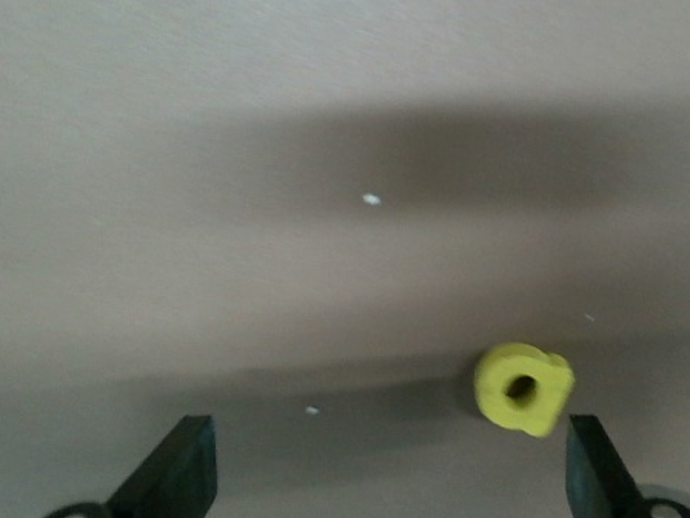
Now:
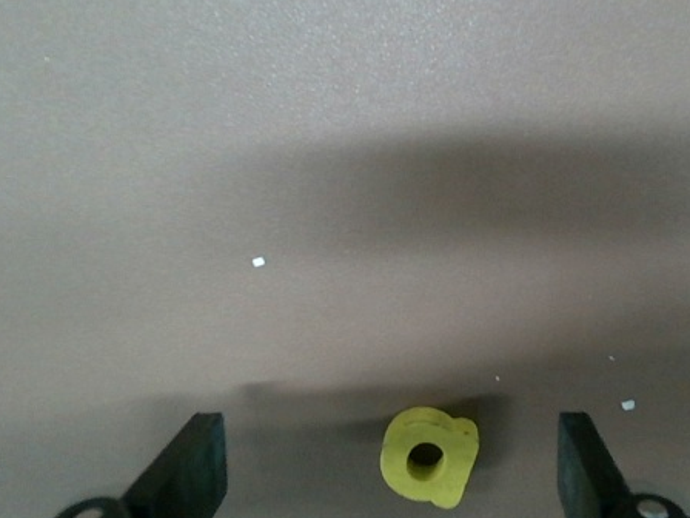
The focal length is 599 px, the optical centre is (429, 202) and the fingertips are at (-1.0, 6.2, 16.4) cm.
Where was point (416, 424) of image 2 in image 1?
[515, 357]
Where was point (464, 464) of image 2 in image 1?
[555, 395]
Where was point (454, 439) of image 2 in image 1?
[548, 371]
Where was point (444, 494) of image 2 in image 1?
[534, 423]
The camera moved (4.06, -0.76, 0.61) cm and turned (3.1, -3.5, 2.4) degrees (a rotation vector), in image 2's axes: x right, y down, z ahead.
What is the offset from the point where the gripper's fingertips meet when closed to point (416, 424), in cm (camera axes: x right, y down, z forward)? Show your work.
In image 1: (515, 357)
Lens distortion: small
With the camera's turn undone = (515, 357) rotated by (-3.1, 3.5, -2.4) degrees = (562, 389)
Parallax in x = 562 − 416 = 146 px
Pixels from centre = 562 − 429 = 133 px
Depth = (focal length × move right − pixels from centre × move ahead) / parallax = (599 × 4.06 − 133 × 0.61) / 146 = (2431.94 − 81.13) / 146 = 2350.81 / 146 = 16.1 cm
Right of the camera = (x − centre x) × depth / focal length = (416 − 429) × 16.1 / 599 = -0.3 cm
Down from the camera = (y − centre y) × depth / focal length = (424 − 202) × 16.1 / 599 = 6.0 cm
From the fingertips = (right, down, depth) − fingertips = (-0.3, 6.0, 16.1) − (-1.0, 6.2, 16.4) = (0.7, -0.2, -0.3) cm
Between the fingers? yes
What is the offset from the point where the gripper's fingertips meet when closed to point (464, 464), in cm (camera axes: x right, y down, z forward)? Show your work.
In image 1: (555, 395)
Lens distortion: small
With the camera's turn undone = (555, 395) rotated by (-3.1, 3.5, -2.4) degrees = (606, 428)
Parallax in x = 606 − 464 = 142 px
Pixels from centre = 606 − 429 = 177 px
Depth = (focal length × move right − pixels from centre × move ahead) / parallax = (599 × 4.06 − 177 × 0.61) / 142 = (2431.94 − 107.97) / 142 = 2323.97 / 142 = 16.4 cm
Right of the camera = (x − centre x) × depth / focal length = (464 − 429) × 16.4 / 599 = 1.0 cm
Down from the camera = (y − centre y) × depth / focal length = (464 − 202) × 16.4 / 599 = 7.2 cm
From the fingertips = (right, down, depth) − fingertips = (1.0, 7.2, 16.4) − (-1.0, 6.2, 16.4) = (2.0, 1.0, 0.0) cm
Between the fingers? yes
